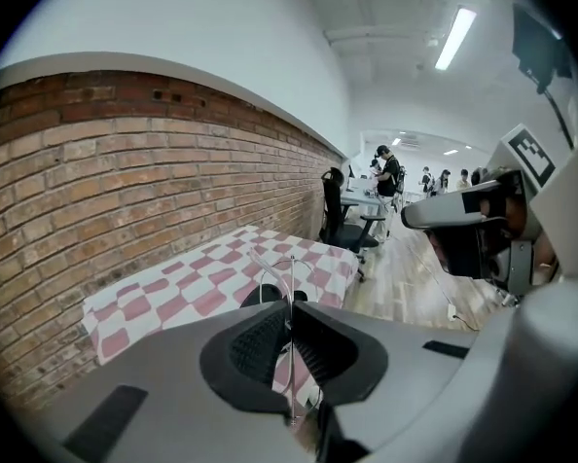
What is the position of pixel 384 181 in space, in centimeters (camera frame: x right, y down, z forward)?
(143.6, -74.6, 191.7)

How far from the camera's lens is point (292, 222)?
1.37m

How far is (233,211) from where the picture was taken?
74.3 cm

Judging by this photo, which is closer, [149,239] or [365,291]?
[149,239]

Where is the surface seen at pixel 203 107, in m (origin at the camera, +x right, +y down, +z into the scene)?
(-0.356, -0.520, 0.451)

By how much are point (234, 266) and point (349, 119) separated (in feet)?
10.85

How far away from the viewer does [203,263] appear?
491mm

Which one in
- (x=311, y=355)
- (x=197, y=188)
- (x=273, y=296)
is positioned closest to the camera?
(x=311, y=355)

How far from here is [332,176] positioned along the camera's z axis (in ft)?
4.35

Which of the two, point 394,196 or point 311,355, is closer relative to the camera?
point 311,355

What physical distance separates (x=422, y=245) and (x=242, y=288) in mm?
3105

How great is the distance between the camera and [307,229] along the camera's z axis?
175.6 cm

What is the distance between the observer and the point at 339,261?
1.751ft

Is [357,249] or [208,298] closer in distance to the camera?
[208,298]

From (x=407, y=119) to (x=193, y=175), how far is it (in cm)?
366.9

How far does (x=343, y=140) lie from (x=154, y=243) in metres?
2.61

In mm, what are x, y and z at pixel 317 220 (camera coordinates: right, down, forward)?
(399, -155, 2017)

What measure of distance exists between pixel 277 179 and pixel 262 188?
0.617 feet

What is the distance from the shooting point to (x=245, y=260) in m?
0.53

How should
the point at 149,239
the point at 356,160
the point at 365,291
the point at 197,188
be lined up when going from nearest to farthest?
the point at 149,239 < the point at 197,188 < the point at 365,291 < the point at 356,160

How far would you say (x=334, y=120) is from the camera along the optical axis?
152.0 cm

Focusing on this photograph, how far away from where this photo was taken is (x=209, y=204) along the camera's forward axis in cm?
61.6

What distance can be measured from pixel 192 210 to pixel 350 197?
1.95 metres
